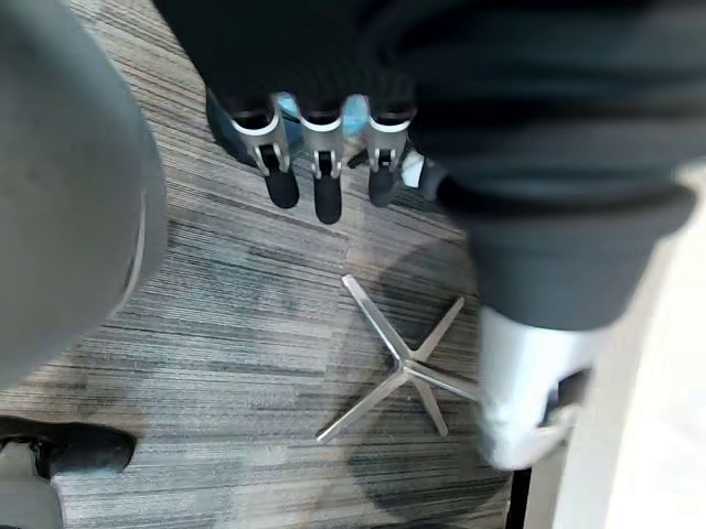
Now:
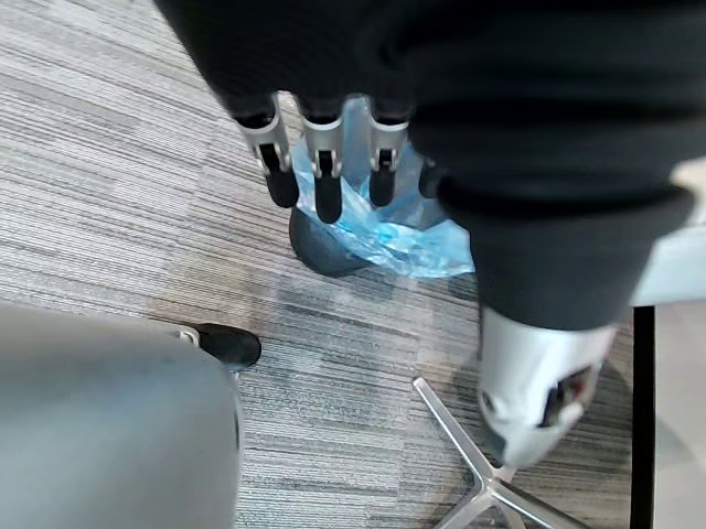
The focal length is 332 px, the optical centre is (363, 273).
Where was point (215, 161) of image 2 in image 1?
[112, 17]
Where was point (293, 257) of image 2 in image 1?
[212, 141]
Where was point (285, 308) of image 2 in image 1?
[205, 196]
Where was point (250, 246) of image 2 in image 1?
[160, 122]
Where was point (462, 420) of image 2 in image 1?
[388, 314]
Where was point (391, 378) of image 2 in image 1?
[320, 274]
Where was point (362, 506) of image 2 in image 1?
[291, 385]
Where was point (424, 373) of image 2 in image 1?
[352, 270]
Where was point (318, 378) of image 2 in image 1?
[245, 270]
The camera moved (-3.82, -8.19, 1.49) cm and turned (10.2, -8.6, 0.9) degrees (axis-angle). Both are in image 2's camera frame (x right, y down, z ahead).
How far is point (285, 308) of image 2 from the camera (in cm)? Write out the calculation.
Match in image 1: (205, 196)
Lens distortion: small
Corrected for the turn = (205, 196) rotated by (-10.2, 8.6, -0.9) degrees = (265, 261)
Parallax in y = 261 − 308 = -47 px
Pixels from centre = 261 − 273 = -12 px
Depth = (focal length × move down − pixels from centre × move ahead) ÷ parallax = (332 × (-8.19) − (-12) × 1.49) ÷ (-47) = (-2719.08 − (-17.88)) ÷ (-47) = -2701.2 ÷ (-47) = 57.5 cm
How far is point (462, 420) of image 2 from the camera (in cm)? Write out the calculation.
Match in image 1: (388, 314)
Lens distortion: small
Corrected for the turn = (388, 314) rotated by (-10.2, 8.6, -0.9) degrees = (442, 377)
Parallax in y = 377 − 420 = -43 px
Pixels from centre = 377 − 273 = 104 px
Depth = (focal length × move down − pixels from centre × move ahead) ÷ parallax = (332 × (-8.19) − 104 × 1.49) ÷ (-43) = (-2719.08 − 154.96) ÷ (-43) = -2874.04 ÷ (-43) = 66.8 cm
